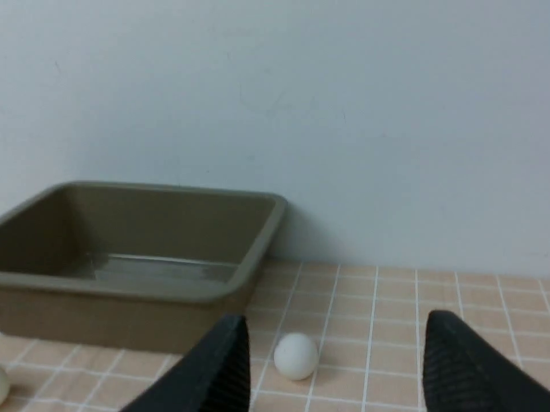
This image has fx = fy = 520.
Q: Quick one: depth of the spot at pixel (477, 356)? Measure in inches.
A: Maybe 4 in.
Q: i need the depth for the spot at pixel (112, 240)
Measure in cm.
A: Roughly 69 cm from the viewpoint.
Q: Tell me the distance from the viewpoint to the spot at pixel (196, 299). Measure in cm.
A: Around 44 cm.
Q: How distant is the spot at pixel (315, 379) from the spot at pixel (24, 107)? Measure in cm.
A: It's about 48 cm.
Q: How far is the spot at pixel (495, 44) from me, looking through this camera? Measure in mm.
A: About 512 mm from the camera.
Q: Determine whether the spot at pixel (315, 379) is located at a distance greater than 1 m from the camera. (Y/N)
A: N.
